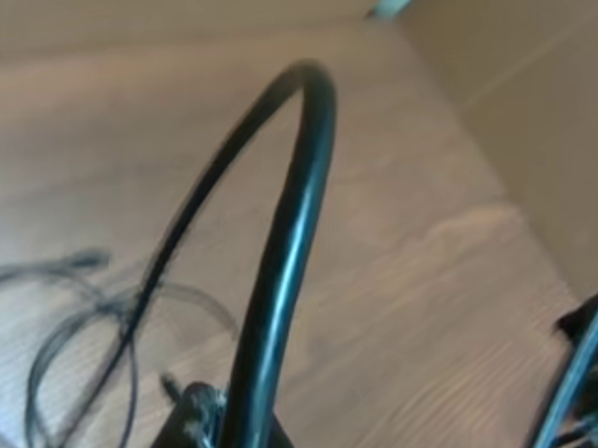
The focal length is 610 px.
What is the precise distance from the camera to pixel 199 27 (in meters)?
0.80

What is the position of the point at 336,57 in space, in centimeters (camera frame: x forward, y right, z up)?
(96.9, 5.7, 26.5)

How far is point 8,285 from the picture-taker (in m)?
0.54

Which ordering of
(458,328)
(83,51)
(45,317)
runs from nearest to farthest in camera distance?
1. (45,317)
2. (83,51)
3. (458,328)

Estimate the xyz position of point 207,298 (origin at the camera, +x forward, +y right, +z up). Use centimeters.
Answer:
(65.1, -10.0, -8.0)

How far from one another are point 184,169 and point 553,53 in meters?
0.62

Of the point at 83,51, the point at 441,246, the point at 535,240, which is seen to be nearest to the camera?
the point at 83,51

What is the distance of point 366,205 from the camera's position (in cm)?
85.8

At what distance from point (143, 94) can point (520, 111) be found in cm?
62.7

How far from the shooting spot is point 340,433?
0.68m

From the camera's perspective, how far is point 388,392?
739 mm

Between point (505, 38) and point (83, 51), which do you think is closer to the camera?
point (83, 51)

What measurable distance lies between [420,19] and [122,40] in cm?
58.5

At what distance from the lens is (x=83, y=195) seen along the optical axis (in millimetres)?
618

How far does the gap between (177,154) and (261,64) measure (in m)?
0.23

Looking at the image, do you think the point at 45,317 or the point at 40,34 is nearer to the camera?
the point at 45,317

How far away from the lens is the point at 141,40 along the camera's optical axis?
0.75 meters

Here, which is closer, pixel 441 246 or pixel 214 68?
pixel 214 68

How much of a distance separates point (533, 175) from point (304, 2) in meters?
0.47

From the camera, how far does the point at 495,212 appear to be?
3.353ft

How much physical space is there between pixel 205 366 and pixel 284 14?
1.777 ft

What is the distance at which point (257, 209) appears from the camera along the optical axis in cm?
74.4

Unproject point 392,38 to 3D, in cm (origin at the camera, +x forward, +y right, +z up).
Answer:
(108.7, 16.2, 32.8)
